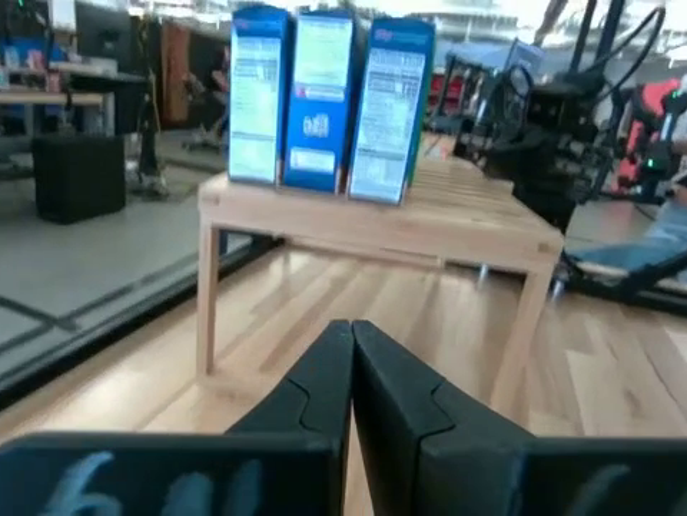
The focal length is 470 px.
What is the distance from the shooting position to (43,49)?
332.8 centimetres

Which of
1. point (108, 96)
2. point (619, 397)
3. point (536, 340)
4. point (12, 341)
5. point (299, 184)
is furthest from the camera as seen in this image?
point (108, 96)

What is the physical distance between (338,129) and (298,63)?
0.052 meters

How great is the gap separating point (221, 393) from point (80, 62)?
424.9cm

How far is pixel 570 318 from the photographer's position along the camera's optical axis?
2.031 ft

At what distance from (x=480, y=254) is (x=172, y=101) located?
5.319 m

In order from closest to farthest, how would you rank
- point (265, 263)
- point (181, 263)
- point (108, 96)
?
point (265, 263)
point (181, 263)
point (108, 96)

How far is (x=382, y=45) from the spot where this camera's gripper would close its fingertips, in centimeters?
25.1

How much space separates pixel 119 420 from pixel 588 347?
1.635ft

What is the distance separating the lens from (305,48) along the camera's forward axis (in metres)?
0.312

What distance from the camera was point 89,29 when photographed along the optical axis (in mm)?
3794

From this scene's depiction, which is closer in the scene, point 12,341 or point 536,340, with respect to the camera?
point 536,340

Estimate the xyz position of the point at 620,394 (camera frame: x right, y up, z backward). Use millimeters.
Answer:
(266, -132, -461)

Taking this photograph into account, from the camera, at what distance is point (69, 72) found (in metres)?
3.522

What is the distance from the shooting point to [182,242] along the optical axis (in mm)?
3126

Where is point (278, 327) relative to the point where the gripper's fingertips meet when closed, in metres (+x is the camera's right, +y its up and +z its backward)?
(-0.072, -0.053, -0.376)

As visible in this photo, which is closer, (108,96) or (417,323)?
(417,323)

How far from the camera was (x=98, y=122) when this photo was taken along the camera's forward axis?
12.057 feet

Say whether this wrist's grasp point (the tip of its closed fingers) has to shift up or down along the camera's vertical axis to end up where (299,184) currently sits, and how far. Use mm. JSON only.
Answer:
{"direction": "up", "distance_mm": 75}

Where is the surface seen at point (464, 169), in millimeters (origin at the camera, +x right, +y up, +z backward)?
(146, 107, -574)

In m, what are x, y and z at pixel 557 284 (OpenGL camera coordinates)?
(0.317, -0.040, -0.710)

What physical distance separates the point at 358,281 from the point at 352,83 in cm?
35.5

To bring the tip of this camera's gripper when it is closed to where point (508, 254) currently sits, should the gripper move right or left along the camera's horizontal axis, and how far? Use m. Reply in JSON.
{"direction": "right", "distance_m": 0.108}

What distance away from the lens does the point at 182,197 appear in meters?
4.199

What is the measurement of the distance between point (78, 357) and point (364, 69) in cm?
32.4

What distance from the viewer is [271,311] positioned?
1.701ft

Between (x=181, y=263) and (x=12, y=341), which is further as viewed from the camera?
(x=181, y=263)
